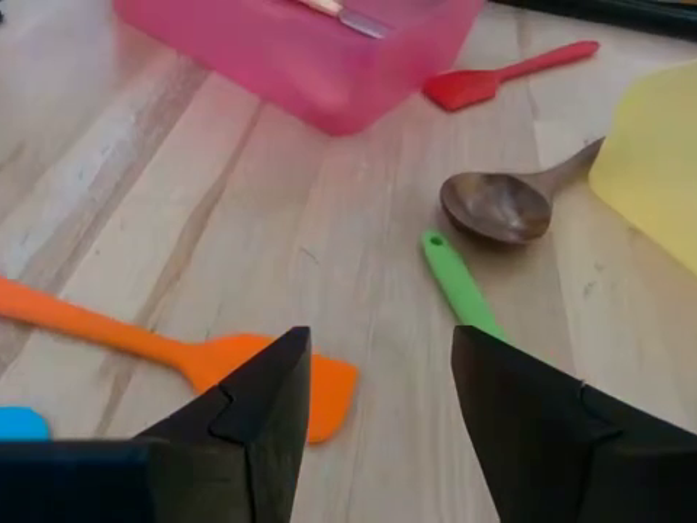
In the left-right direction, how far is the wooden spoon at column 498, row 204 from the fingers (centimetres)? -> 7.9 centimetres right
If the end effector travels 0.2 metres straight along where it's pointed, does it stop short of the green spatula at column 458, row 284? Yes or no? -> no
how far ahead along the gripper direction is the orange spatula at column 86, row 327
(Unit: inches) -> 2.9 inches
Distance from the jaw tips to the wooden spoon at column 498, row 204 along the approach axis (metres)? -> 0.158 metres
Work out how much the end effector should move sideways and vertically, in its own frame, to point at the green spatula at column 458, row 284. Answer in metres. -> 0.048 metres right and 0.033 metres down
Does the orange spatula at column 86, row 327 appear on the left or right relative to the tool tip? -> left
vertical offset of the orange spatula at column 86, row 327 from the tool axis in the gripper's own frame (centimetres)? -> 3.6 centimetres down
